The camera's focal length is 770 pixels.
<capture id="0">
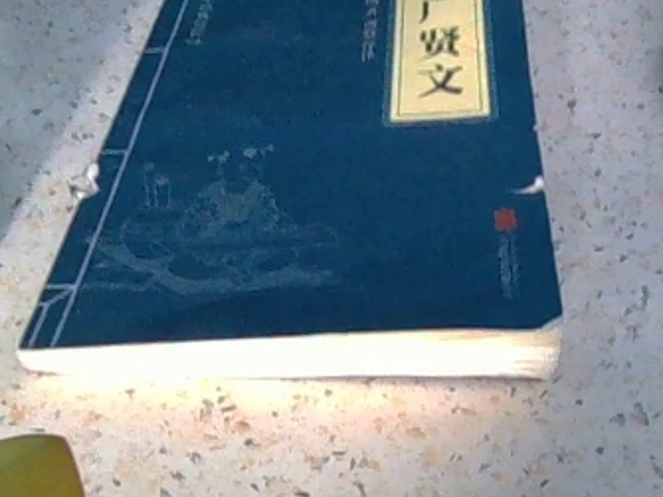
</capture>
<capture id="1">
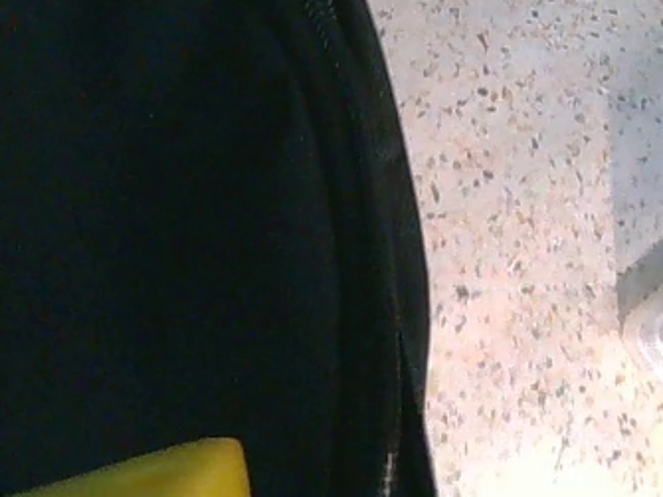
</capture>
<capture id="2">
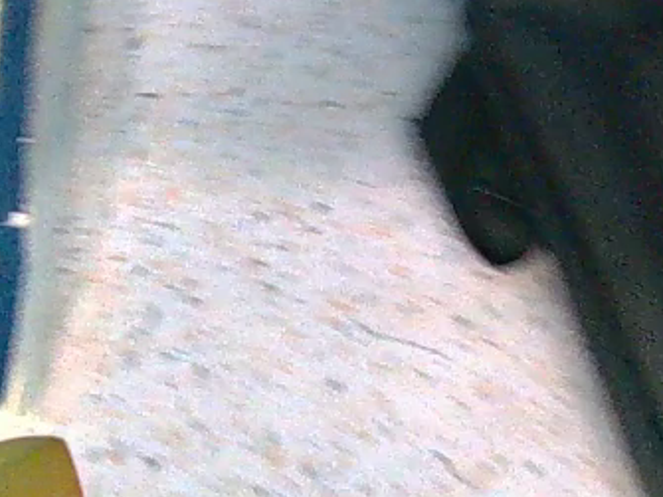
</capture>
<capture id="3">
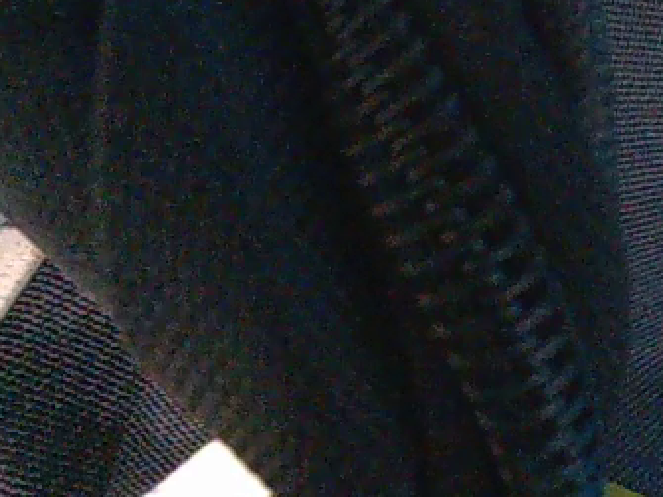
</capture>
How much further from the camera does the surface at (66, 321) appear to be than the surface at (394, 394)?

approximately 5.9 centimetres

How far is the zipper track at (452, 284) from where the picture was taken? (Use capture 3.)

approximately 5.8 centimetres

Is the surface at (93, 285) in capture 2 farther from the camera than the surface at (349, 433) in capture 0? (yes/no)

yes

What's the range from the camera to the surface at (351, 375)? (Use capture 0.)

approximately 19.4 centimetres

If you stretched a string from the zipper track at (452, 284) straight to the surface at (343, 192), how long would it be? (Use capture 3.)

approximately 1.3 centimetres

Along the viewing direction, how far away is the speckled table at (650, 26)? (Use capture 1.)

approximately 24.1 centimetres

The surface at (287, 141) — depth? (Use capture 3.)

approximately 6.5 centimetres

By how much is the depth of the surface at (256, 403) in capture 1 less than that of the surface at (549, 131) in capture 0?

6.9 centimetres

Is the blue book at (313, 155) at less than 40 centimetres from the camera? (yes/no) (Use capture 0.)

yes

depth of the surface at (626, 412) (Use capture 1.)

approximately 22.2 centimetres

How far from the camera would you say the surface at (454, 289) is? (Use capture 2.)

approximately 21.9 centimetres

